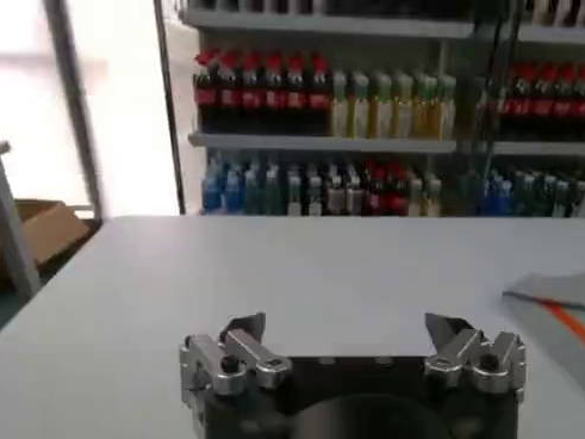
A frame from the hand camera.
Of the pair the surface at [317, 152] and the surface at [501, 294], the one farther out is the surface at [317, 152].
The difference in camera distance, the surface at [181, 47] minus the surface at [367, 291], is 1.1 metres.
The surface at [274, 38] is at a depth of 1.5 metres.
Between the surface at [274, 38] and the surface at [317, 152], the distance is 0.4 metres.
The distance between the lens and the surface at [531, 187] is 1.4 metres.
The depth of the surface at [546, 148] is 1.3 metres.
